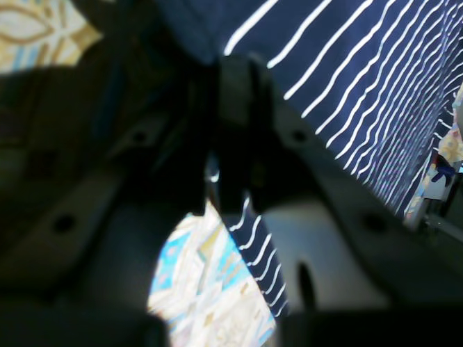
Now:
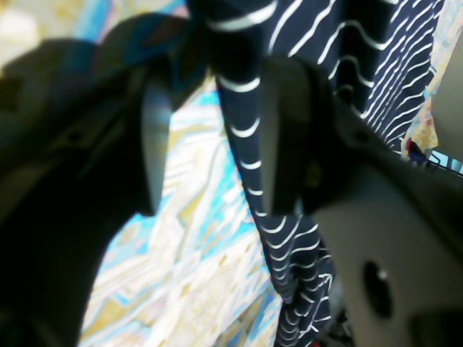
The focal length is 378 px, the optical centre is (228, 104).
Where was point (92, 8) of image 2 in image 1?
[111, 87]
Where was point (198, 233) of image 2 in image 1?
[218, 265]
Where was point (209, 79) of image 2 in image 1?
hidden
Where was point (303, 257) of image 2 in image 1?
hidden
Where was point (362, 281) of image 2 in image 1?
on the gripper
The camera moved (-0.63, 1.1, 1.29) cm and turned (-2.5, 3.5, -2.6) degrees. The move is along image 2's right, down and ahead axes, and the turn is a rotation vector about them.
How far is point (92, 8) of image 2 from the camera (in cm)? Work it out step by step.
Match in image 1: (111, 87)
Lens distortion: small
With the camera's turn undone = (111, 87) rotated by (2.5, -3.5, 2.6) degrees = (86, 64)
Shift in y = 64 − 8 = 56 px
Pixels from centre = 64 − 104 = -40 px
Depth = (focal length × move down − pixels from centre × move ahead) ÷ shift = (378 × 1.1 − (-40) × 1.29) ÷ 56 = (415.8 − (-51.6)) ÷ 56 = 467.4 ÷ 56 = 8.3 cm
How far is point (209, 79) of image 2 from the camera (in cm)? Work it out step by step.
Match in image 1: hidden, so can't triangulate
Depth by eye ≈ 13.4 cm
